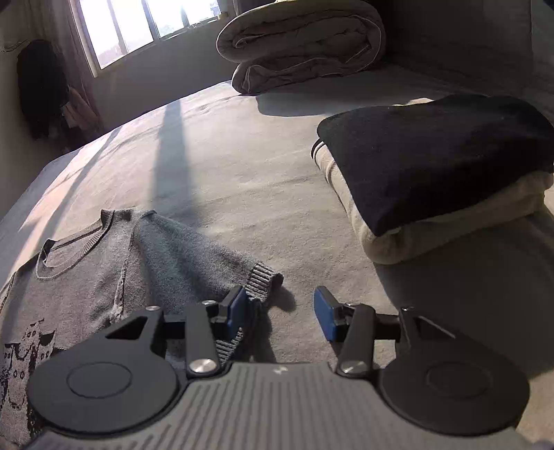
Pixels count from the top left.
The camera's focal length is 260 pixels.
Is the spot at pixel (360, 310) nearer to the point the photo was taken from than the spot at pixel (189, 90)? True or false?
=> true
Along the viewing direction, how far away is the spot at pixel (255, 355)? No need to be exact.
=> The spot at pixel (255, 355) sits about 5 inches away.
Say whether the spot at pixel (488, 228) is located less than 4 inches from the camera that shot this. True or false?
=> false
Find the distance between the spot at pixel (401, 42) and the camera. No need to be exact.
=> 22 inches or so.
